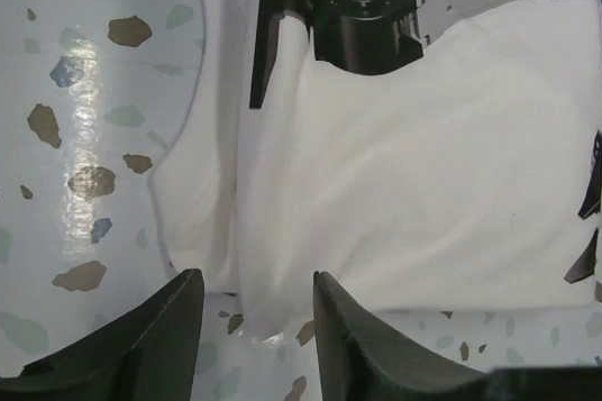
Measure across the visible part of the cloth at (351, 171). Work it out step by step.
Actual span ≈ 21.2 cm
Endpoints: (155, 187), (591, 152)
Span in pixels = √((591 − 155)² + (187 − 152)²) = 437 px
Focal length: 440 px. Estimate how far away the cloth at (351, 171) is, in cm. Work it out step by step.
Distance = focal length × actual span ÷ span in pixels = 440 × 21.2 ÷ 437 = 21.3 cm
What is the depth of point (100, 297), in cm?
18.7
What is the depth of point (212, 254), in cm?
20.3
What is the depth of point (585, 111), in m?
0.219
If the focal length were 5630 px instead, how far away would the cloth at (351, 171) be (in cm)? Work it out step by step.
Distance = focal length × actual span ÷ span in pixels = 5630 × 21.2 ÷ 437 = 273.1 cm
